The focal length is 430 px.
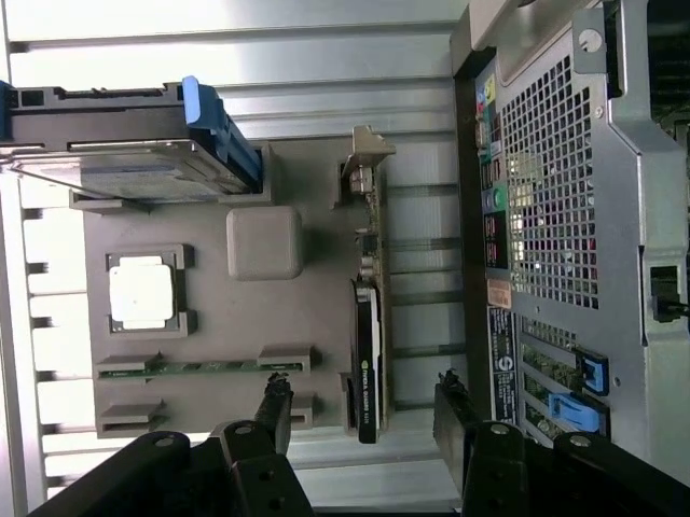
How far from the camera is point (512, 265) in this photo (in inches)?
10.07

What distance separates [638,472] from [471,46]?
0.804ft

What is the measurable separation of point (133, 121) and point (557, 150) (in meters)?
0.184

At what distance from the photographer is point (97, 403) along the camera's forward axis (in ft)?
1.002

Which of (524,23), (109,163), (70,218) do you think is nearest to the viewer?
(109,163)

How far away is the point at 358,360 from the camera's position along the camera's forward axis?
234 mm

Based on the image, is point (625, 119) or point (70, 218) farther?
point (70, 218)

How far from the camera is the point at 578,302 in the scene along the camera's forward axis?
18.9 cm

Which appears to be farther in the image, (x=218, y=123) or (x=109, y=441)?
(x=109, y=441)

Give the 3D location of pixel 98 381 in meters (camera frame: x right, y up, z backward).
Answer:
(-0.161, -0.078, -0.276)

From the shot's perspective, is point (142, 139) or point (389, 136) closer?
point (142, 139)

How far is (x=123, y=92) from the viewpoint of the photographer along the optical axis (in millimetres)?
154

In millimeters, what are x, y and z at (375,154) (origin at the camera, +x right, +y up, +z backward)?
(14, 49, -189)

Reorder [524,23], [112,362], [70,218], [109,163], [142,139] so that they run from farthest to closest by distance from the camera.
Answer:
[70,218] → [112,362] → [524,23] → [109,163] → [142,139]

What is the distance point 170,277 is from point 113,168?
0.116 metres

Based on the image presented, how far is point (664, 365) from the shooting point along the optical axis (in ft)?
0.485

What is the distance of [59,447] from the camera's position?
1.031ft

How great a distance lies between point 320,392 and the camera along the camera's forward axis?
31.0 centimetres

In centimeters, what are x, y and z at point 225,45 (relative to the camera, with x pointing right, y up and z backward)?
(-8.6, 15.9, -30.7)

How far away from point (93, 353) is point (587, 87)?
1.114 feet

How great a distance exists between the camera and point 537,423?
27.4cm

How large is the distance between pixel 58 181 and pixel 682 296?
272mm

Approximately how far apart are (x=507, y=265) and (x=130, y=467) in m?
0.233
